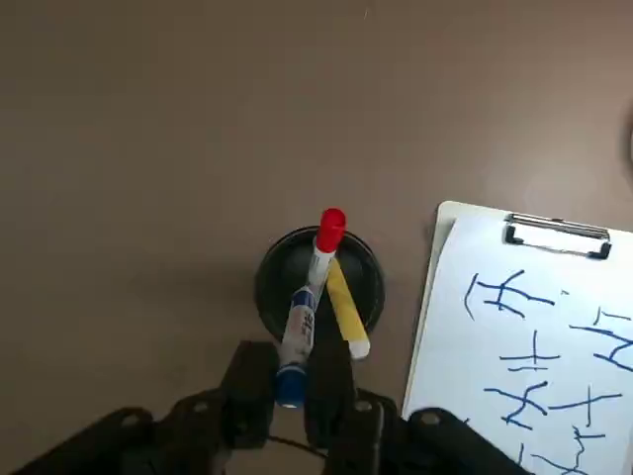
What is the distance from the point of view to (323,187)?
35.7cm

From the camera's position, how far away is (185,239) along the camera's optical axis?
0.36 metres

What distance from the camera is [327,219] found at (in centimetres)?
23.7

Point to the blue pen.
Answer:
[295, 336]

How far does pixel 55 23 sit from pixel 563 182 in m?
0.50

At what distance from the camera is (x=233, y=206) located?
35.8 centimetres

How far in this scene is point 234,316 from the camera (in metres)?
0.36

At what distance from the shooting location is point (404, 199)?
356 millimetres

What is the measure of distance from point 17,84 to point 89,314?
8.94 inches

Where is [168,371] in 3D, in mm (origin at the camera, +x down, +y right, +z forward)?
(124, -143, 362)

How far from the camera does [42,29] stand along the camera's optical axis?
35.7cm

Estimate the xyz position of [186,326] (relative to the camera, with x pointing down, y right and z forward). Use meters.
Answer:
(0.080, -0.126, 0.361)

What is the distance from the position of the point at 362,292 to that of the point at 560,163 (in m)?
0.23

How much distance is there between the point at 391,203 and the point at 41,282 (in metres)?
0.34

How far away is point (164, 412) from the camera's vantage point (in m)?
0.36
